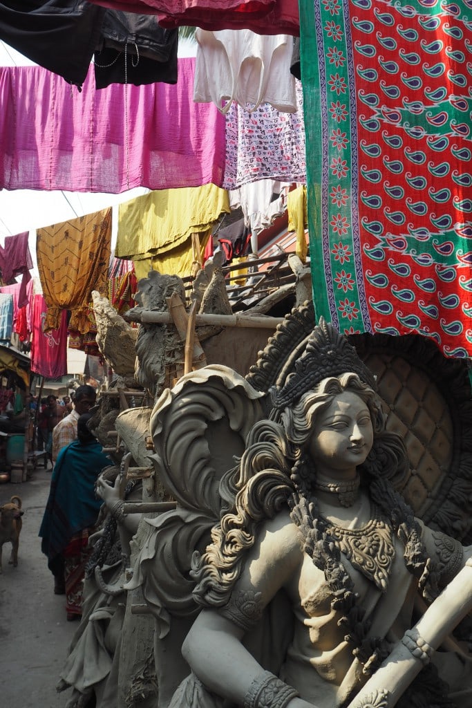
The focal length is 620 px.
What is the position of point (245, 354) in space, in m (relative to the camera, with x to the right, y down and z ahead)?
(0.05, 0.00, 3.38)

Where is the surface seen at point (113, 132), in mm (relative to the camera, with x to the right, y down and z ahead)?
(-1115, -2019, 5668)

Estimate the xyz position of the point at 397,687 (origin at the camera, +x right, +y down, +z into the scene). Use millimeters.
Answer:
(480, 994, 1854)

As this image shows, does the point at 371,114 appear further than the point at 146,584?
Yes

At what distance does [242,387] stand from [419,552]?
838mm

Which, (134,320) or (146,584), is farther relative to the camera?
(134,320)

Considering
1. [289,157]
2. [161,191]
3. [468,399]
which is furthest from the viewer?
[161,191]

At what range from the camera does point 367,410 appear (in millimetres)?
2203

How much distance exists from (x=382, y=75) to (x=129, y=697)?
3332 mm

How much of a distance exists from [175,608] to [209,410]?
719mm

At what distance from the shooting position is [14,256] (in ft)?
36.7

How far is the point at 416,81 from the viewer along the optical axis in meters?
3.10

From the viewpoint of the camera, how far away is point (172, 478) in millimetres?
2275

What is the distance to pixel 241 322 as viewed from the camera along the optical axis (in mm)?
3275

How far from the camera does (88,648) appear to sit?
402 cm

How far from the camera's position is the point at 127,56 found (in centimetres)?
385

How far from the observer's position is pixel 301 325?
250 cm

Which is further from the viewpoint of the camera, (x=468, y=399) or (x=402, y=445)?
(x=468, y=399)

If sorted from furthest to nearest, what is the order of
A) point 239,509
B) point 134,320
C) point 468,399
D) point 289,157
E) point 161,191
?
point 161,191, point 289,157, point 134,320, point 468,399, point 239,509

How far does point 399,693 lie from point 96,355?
39.2ft

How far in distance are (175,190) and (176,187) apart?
1589 mm

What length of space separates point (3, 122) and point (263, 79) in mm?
2622

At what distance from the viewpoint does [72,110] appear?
5.71 metres
